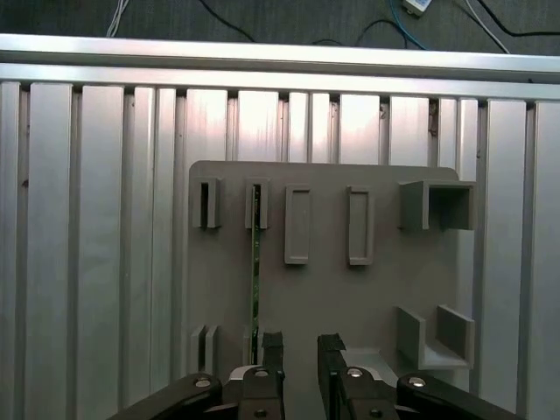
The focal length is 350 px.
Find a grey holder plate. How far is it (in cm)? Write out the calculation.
Pixel: (343, 262)
Edge pixels: (187, 288), (455, 294)
Apparent size = √((455 - 187)² + (294 - 288)²) = 268 px
Real size ≈ 20.6 cm
Distance from the camera = focal length × real size / apparent size = 350 × 20.6 / 268 = 26.9 cm
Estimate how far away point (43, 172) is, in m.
0.263
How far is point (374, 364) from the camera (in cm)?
24.4
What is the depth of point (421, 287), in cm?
26.6
